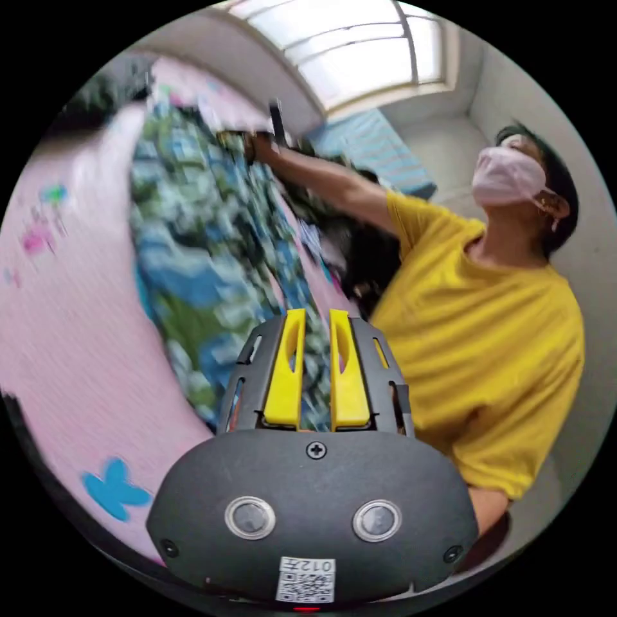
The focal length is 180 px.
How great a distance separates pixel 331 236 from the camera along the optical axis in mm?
805
